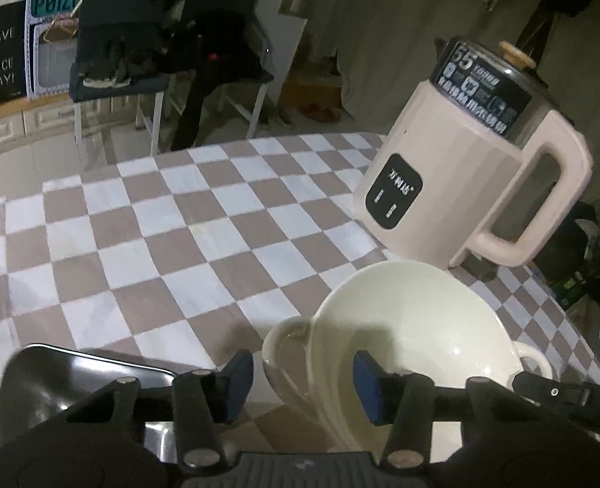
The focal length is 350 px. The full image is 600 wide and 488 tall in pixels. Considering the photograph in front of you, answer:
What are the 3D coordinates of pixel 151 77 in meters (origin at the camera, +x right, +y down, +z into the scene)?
(-0.574, -0.662, 1.149)

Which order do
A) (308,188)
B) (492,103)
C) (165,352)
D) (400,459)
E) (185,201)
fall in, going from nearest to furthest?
(400,459) → (165,352) → (492,103) → (185,201) → (308,188)

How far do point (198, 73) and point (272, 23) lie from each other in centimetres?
68.5

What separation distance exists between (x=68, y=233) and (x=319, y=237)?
0.22 m

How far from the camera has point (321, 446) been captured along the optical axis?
0.600ft

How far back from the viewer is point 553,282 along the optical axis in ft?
4.67

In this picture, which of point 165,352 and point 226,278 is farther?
point 226,278

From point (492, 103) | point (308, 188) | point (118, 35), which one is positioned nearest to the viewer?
point (492, 103)

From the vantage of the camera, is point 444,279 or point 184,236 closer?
point 444,279

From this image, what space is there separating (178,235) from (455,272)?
282 mm

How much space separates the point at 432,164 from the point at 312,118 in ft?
6.84

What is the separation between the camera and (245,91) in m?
1.79

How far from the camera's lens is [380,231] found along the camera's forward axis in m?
0.34

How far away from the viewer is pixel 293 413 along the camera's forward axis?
0.19 metres

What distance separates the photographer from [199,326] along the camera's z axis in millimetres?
219

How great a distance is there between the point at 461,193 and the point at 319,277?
145 millimetres

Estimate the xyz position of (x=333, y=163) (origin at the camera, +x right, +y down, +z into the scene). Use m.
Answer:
(0.041, -0.101, 0.423)

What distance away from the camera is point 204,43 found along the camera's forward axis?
130.6 centimetres

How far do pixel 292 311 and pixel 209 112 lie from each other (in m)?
1.86

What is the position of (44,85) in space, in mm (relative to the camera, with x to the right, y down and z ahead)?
(-1166, -765, 1143)

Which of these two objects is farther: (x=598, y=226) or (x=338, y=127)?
(x=338, y=127)

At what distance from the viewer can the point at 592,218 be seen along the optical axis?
1.39 m

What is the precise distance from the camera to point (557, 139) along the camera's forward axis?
215 millimetres
